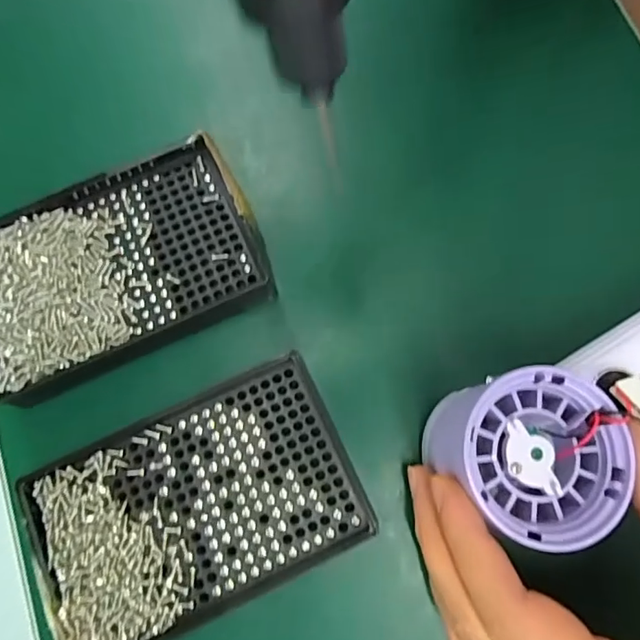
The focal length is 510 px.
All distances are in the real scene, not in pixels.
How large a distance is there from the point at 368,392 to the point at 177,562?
0.20 metres

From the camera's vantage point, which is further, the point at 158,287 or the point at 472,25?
the point at 472,25

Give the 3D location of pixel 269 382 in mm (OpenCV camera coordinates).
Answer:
(-23, 29, 237)

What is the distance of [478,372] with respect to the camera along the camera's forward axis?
14.89 inches

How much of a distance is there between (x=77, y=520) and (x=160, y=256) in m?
0.12

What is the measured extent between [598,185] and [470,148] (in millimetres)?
89

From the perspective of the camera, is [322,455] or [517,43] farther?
[517,43]

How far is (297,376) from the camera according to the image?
9.36 inches

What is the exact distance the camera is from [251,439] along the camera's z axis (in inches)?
9.14

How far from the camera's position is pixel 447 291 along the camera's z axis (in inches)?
15.05

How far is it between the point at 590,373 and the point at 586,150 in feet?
0.65

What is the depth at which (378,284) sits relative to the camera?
0.39 m

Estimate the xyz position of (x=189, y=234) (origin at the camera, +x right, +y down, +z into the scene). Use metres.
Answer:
(-0.065, -0.043, 0.256)

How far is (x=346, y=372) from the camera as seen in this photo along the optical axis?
1.277ft

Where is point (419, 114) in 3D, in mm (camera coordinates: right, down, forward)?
(68, -139, 340)

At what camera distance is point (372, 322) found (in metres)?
0.39

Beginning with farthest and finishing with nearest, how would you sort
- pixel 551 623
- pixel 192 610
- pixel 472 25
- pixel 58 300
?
pixel 472 25 > pixel 58 300 > pixel 192 610 > pixel 551 623

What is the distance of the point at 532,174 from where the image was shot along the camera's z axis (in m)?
0.34

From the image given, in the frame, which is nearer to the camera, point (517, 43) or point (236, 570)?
point (236, 570)

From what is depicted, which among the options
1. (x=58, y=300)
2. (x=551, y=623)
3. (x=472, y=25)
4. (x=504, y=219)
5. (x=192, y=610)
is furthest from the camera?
(x=504, y=219)

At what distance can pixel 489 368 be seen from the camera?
0.38 m

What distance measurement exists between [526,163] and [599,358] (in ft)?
0.62

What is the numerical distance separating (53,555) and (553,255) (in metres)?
0.34
